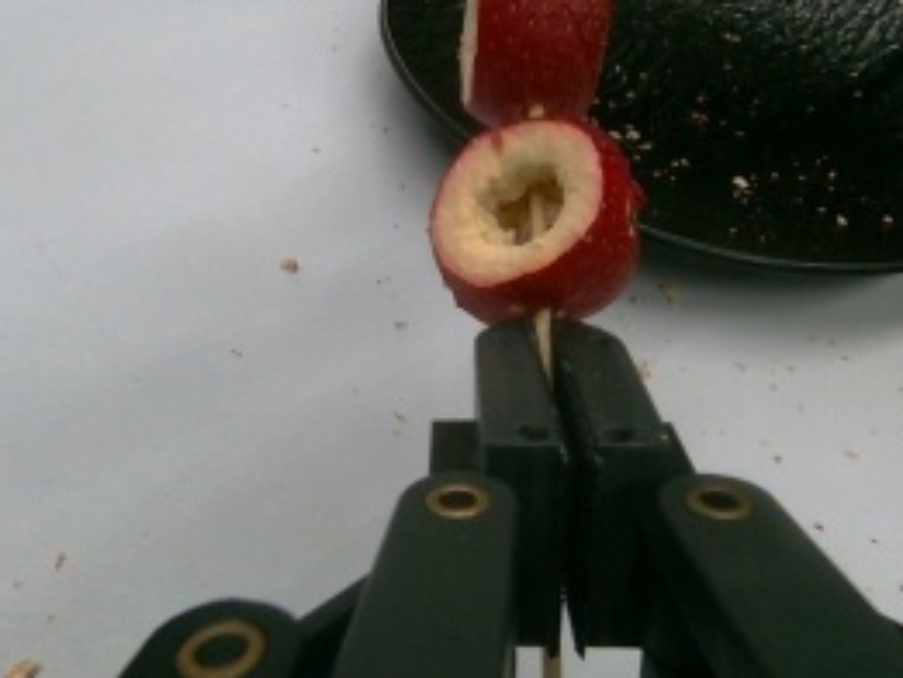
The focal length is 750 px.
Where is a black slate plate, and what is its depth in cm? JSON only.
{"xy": [821, 136], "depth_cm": 24.1}
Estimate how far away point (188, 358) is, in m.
0.166
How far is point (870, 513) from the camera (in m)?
0.162
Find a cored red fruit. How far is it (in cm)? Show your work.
Location: (537, 261)
Opposite edges: (529, 123), (543, 310)
Apparent size = sqrt((543 - 529)**2 + (310 - 123)**2) = 188 px
True size ~ 2.3 cm
Depth = focal length * true size / apparent size = 750 * 2.3 / 188 = 9.2 cm
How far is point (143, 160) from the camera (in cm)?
20.5
